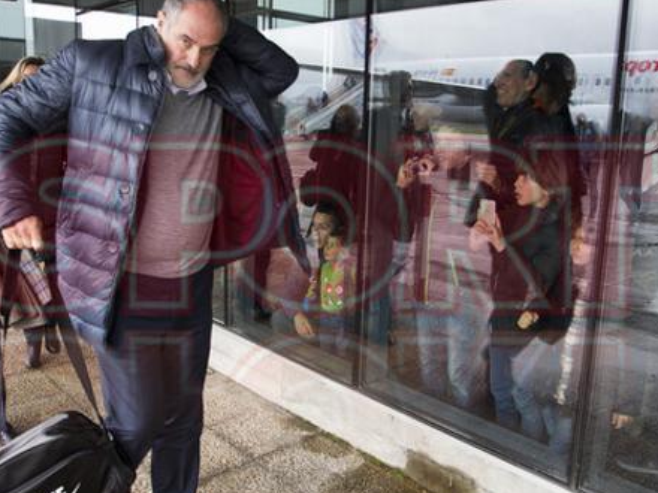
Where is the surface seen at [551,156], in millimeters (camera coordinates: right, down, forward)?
(991, -403, 3121)

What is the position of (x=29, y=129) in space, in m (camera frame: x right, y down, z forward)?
(-0.94, -0.37, 2.18)

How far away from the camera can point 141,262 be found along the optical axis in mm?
2258

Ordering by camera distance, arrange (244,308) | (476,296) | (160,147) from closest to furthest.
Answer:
1. (160,147)
2. (476,296)
3. (244,308)

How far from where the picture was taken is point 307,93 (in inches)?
161

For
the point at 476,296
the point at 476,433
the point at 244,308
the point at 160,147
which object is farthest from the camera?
the point at 244,308

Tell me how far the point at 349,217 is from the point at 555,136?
3.92 feet

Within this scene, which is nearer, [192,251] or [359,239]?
[192,251]

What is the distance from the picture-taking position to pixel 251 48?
236 cm

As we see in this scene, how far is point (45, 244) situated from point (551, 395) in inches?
89.2

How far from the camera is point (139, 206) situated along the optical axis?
7.26 feet

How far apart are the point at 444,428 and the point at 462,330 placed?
0.76 m

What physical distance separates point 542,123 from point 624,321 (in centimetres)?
104

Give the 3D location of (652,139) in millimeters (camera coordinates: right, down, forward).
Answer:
(1398, -461, 3024)

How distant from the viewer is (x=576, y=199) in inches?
118

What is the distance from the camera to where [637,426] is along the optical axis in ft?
11.1

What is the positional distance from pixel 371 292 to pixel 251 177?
1.50 metres

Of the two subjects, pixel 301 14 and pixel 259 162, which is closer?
pixel 259 162

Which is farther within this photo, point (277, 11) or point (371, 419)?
point (277, 11)

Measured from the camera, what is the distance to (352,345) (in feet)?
12.1

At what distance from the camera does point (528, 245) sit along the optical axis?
127 inches

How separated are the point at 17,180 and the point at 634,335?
3.12 meters

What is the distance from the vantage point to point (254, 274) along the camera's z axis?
4.46 metres
